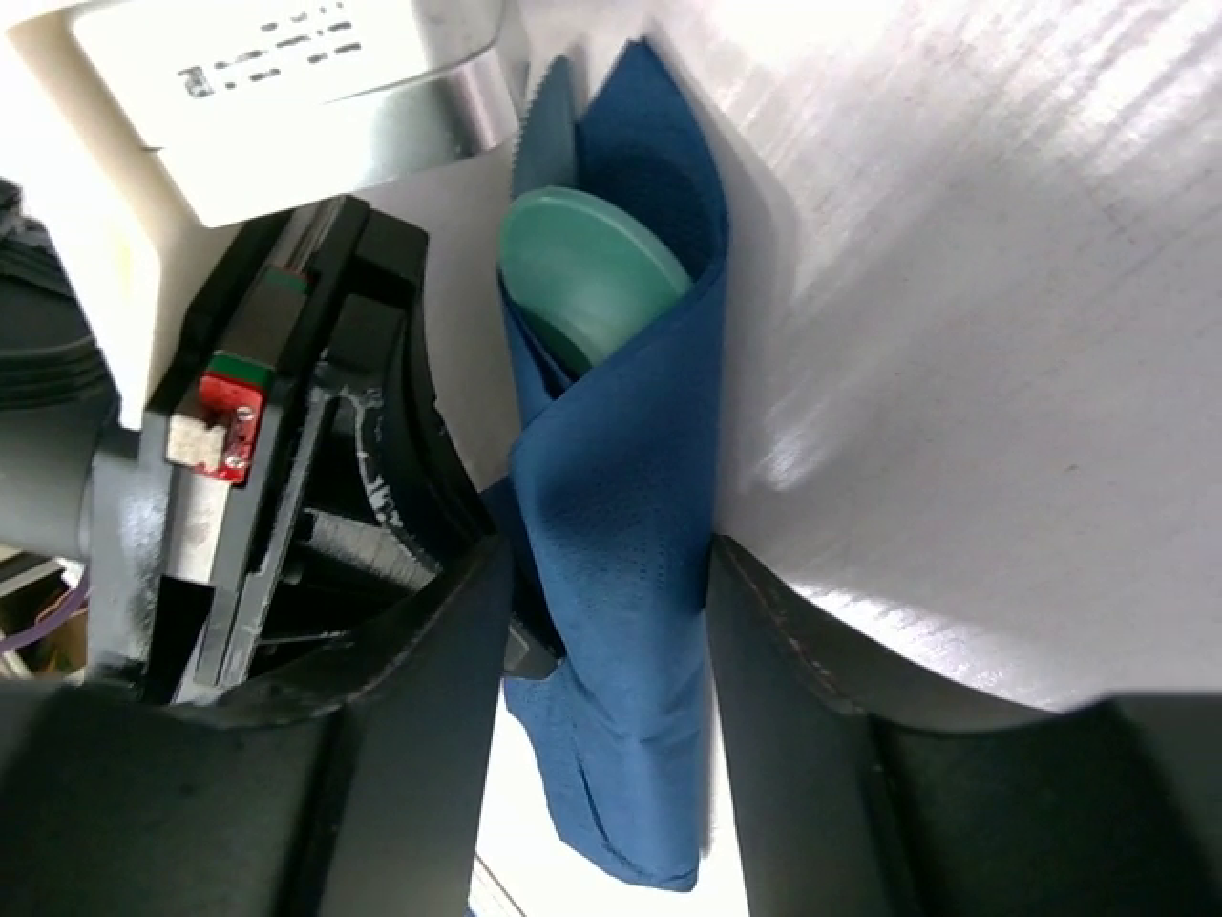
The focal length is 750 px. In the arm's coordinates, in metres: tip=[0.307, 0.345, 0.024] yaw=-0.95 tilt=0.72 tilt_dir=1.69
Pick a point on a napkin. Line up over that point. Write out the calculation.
Napkin: at (621, 554)
Spot straight below the gripper: (606, 556)
Gap right in the image ≈ 0.004 m
Gap up in the image ≈ 0.002 m
Image right, in the arm's axes = (cos(yaw), sin(yaw)) = (cos(-0.95), sin(-0.95)) = (0.582, -0.813)
Image up, in the arm's axes = (-sin(yaw), cos(yaw)) = (0.813, 0.582)
Move = gap right × image right + gap up × image up = 0.004 × (0.582, -0.813) + 0.002 × (0.813, 0.582) = (0.004, -0.002) m
Target = tip + move = (0.307, 0.345) + (0.004, -0.002) = (0.311, 0.343) m
Distance to move = √(0.004² + (-0.002)²) = 0.004 m
Already lined up (within 0.02 m)? 0.004 < 0.02, so yes
